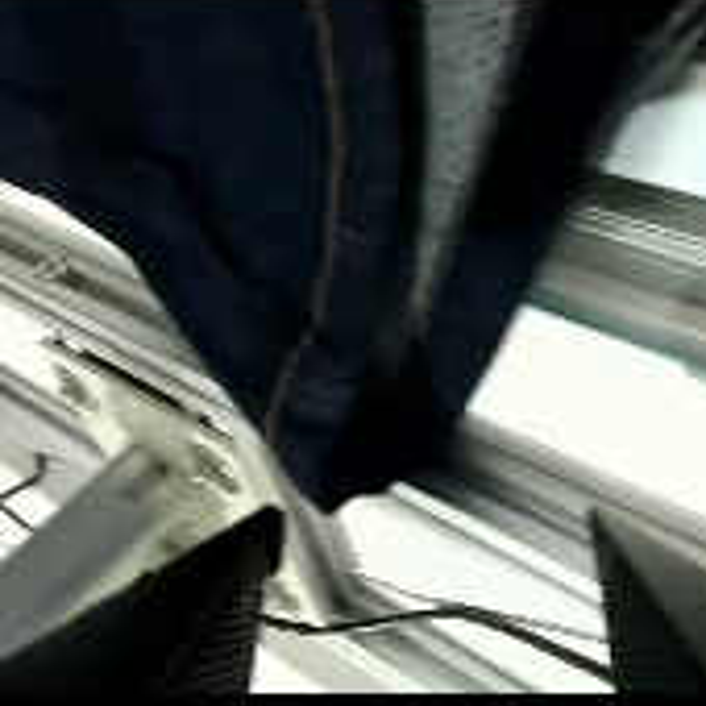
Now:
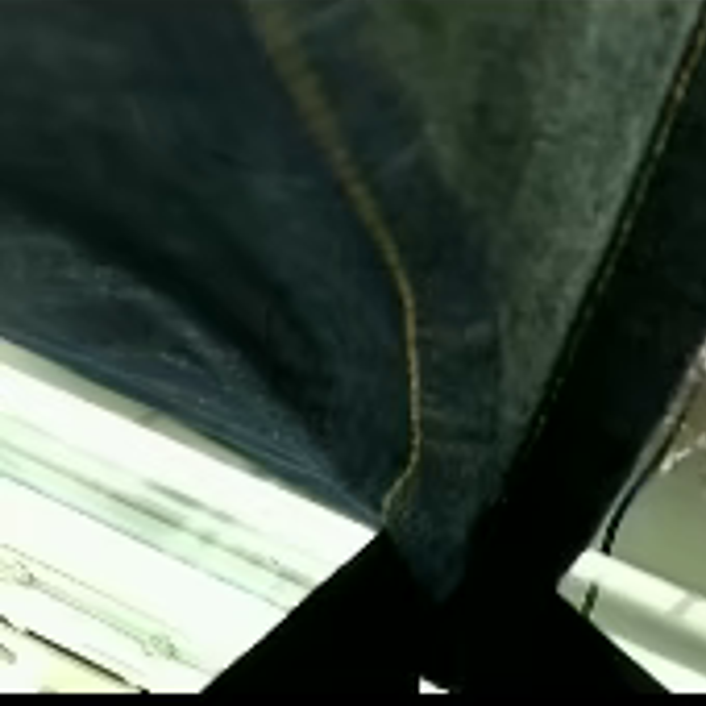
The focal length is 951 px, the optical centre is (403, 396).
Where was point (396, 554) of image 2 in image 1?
on the gripper
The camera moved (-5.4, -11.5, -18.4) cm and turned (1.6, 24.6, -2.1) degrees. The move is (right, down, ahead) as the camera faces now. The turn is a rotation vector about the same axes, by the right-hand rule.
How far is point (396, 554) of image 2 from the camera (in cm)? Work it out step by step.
Match in image 1: it moves with the camera, so can't triangulate
Estimated depth ≈ 14.1 cm
